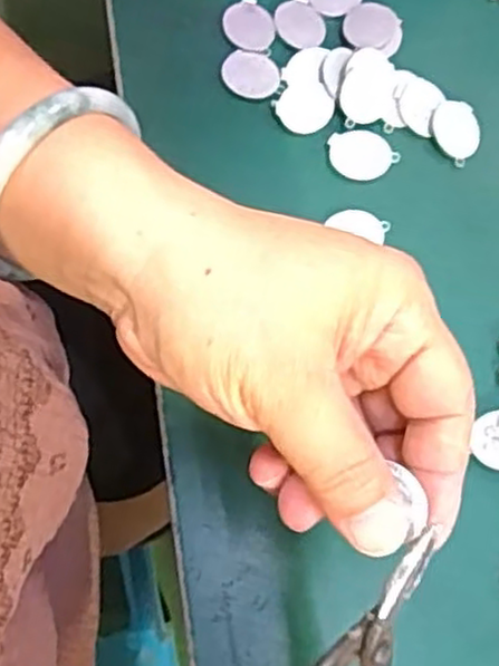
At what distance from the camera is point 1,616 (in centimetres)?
19.8

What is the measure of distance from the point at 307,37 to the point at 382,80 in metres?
0.038

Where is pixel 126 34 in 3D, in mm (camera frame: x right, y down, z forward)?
(-54, -132, 339)

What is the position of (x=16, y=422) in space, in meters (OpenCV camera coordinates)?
(-0.059, 0.022, 0.198)

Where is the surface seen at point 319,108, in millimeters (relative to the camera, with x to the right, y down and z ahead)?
(29, -95, 333)

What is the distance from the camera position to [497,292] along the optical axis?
324mm

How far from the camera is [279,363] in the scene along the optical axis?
0.201 meters

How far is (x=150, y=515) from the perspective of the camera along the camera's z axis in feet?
2.263

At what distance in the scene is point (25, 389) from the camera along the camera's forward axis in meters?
0.203

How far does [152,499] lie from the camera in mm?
682

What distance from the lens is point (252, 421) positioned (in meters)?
0.208

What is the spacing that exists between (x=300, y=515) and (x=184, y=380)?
5.2 cm

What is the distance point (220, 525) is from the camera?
0.951ft

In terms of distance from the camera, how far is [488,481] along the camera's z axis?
300 mm
